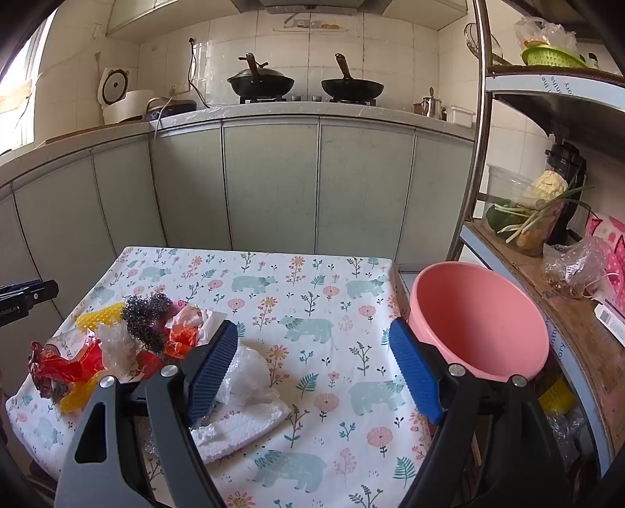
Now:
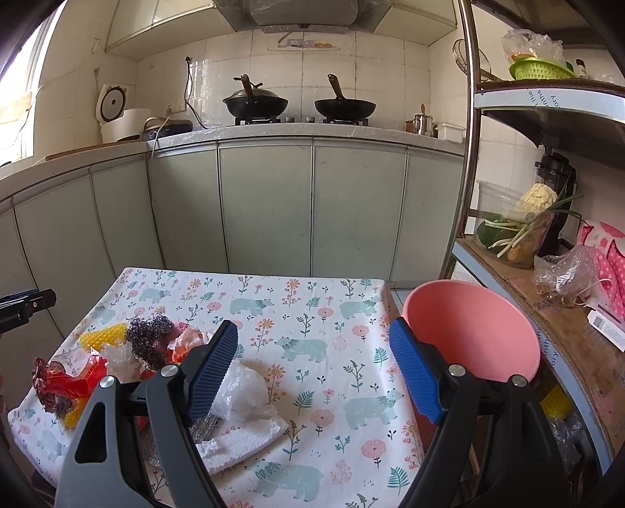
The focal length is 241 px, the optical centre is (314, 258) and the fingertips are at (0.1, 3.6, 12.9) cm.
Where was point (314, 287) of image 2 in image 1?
[320, 265]
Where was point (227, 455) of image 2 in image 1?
[225, 441]
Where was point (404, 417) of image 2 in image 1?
[412, 403]
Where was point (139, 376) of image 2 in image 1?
[136, 358]
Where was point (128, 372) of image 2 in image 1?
[122, 352]
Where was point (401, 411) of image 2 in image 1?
[409, 397]
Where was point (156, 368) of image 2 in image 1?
[153, 350]
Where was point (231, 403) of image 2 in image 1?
[230, 385]
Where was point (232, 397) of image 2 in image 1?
[231, 379]
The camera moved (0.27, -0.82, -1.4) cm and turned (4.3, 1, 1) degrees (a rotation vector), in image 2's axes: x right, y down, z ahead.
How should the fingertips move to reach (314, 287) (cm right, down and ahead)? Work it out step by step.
In image 1: (320, 265)
Lens distortion: small
Corrected for the turn = (320, 265) rotated by (-4.3, -1, -1) degrees = (316, 283)
Parallax in y = 283 − 287 = -4 px, too small to triangulate
Depth by eye ≈ 39.1 cm
Right of the camera = (x − centre x) × depth ÷ focal length = (314 − 314) × 39.1 ÷ 241 = 0.0 cm
Down from the camera = (y − centre y) × depth ÷ focal length = (287 − 258) × 39.1 ÷ 241 = 4.7 cm
From the fingertips = (right, down, depth) − fingertips = (0.0, 4.7, 39.1) − (0.1, 3.6, 12.9) = (-0.1, 1.1, 26.2) cm
Is that point where the fingertips would close? no
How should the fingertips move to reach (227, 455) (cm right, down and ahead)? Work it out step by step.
In image 1: (225, 441)
Lens distortion: too large to triangulate
Depth by eye ≈ 14.5 cm
Right of the camera ≈ -7.4 cm
Down from the camera ≈ 16.8 cm
From the fingertips = (right, down, depth) − fingertips = (-7.4, 16.8, 14.5) − (0.1, 3.6, 12.9) = (-7.5, 13.2, 1.6) cm
Is that point where the fingertips would close? no
